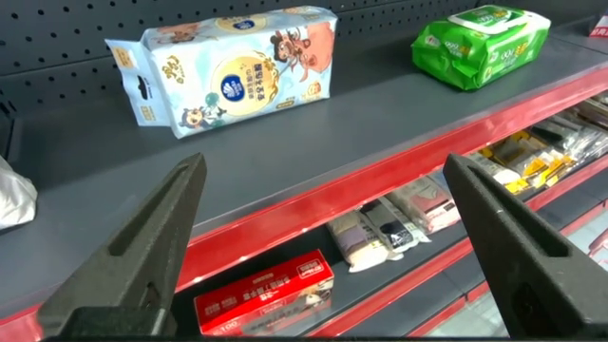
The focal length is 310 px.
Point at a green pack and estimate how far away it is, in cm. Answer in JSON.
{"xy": [476, 46], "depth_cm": 41.5}
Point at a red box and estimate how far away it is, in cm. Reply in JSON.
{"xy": [260, 303], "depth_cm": 54.0}
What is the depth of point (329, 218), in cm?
33.1
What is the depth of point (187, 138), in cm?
37.7
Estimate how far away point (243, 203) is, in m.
0.294
